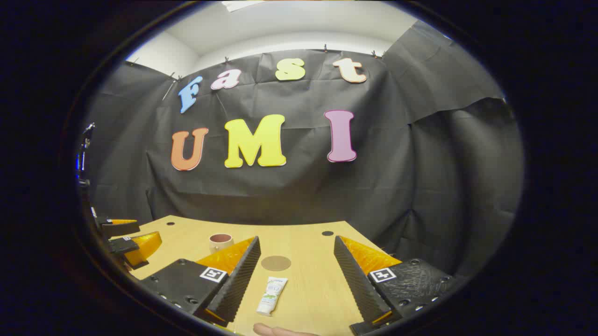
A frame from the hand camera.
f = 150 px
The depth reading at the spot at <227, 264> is 9 centimeters.
